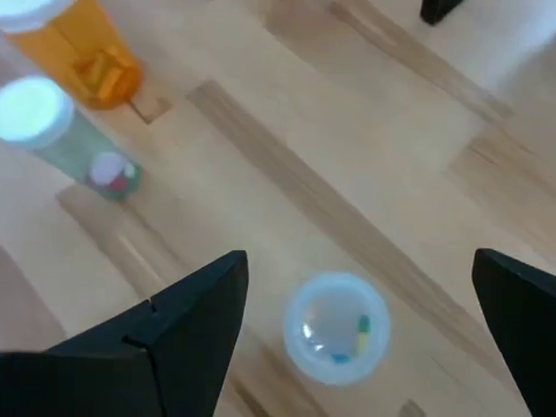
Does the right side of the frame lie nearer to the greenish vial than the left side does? no
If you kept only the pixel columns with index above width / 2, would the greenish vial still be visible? no
